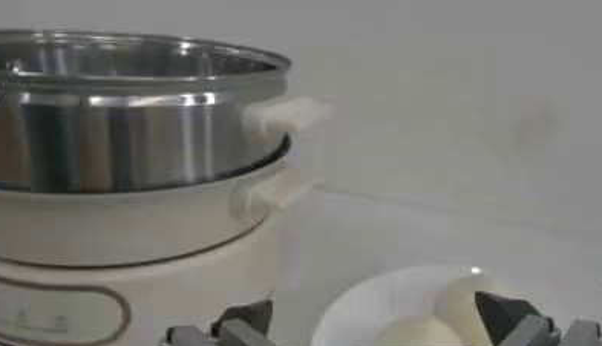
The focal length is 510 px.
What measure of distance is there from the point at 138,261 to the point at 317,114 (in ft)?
0.58

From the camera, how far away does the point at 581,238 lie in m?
0.66

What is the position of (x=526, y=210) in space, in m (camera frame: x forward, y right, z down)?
(0.672, 0.313, 0.052)

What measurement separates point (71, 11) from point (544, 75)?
2.343ft

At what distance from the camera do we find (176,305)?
1.271 ft

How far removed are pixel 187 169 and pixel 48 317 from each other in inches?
5.65

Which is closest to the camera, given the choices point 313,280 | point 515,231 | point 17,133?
point 17,133

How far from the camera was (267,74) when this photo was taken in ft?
1.28

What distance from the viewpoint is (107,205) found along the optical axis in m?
0.34

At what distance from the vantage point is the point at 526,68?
62.3cm

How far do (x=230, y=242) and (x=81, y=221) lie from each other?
0.11 metres

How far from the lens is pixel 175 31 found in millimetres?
786

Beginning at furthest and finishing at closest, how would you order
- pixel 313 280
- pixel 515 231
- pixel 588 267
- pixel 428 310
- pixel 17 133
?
pixel 515 231 > pixel 588 267 > pixel 313 280 > pixel 428 310 > pixel 17 133

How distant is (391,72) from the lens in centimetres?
68.3

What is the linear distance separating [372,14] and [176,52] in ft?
0.87

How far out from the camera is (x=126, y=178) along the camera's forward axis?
13.24 inches

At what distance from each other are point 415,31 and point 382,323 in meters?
0.39

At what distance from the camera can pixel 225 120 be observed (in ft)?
1.20

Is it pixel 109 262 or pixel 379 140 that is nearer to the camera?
pixel 109 262

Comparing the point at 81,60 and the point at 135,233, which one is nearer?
the point at 135,233

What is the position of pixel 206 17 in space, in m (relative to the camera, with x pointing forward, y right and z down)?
(0.764, -0.136, -0.227)

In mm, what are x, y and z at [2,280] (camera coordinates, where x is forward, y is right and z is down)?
(359, -201, 73)

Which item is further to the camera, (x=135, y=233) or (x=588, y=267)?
(x=588, y=267)
